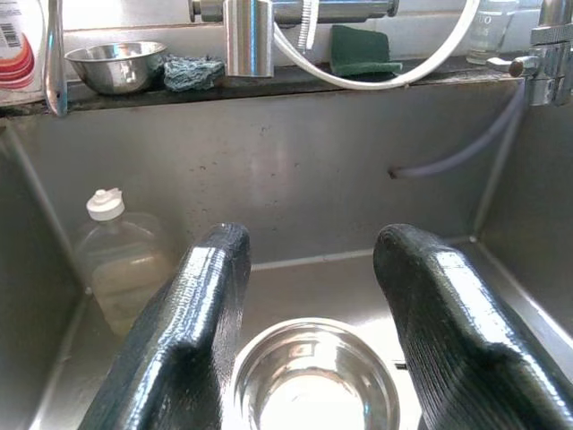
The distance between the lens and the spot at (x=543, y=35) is 23.9cm.
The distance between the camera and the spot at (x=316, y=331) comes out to 34.0cm.
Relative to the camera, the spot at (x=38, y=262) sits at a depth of 33.6cm.
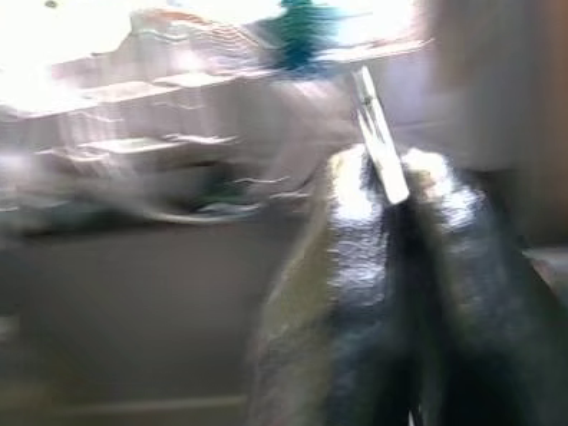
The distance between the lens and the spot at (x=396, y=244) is 7.0cm.
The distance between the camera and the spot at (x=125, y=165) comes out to 63.7cm.
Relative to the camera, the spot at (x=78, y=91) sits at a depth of 67.0cm.
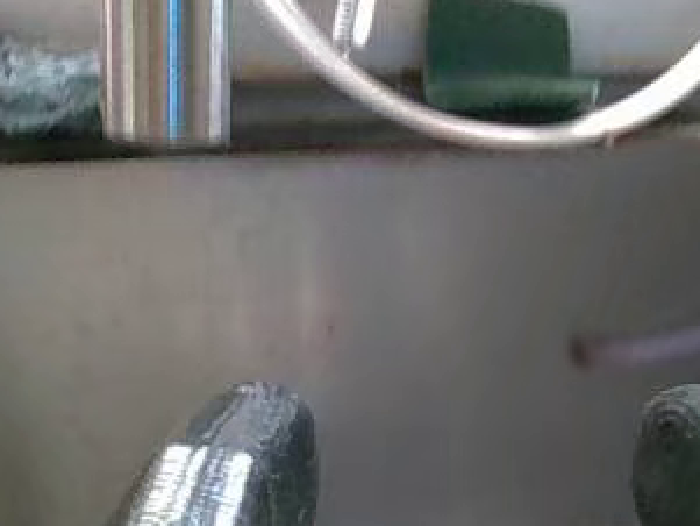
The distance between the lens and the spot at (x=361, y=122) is 35.7cm.
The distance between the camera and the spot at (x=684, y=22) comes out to 42.3cm.
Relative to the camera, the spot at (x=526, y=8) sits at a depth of 39.8cm.
